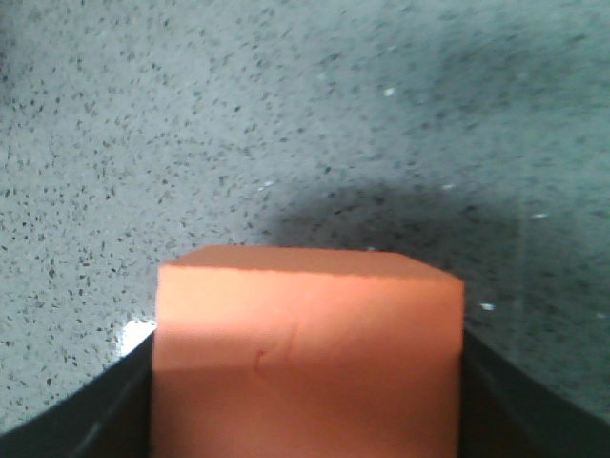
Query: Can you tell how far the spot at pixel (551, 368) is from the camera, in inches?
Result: ~6 inches.
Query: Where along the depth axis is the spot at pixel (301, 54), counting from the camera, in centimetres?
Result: ~18 centimetres.
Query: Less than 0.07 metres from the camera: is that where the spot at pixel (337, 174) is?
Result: No.
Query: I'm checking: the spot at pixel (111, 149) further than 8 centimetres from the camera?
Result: Yes.
